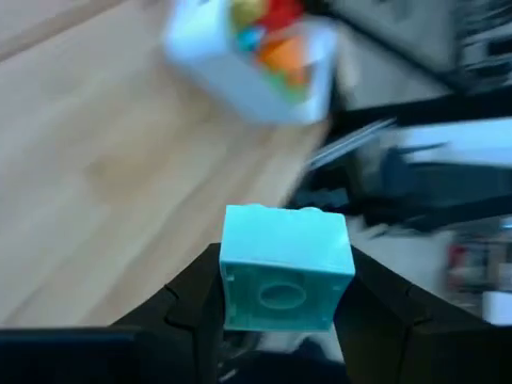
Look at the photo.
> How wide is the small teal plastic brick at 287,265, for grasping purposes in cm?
3.2 cm
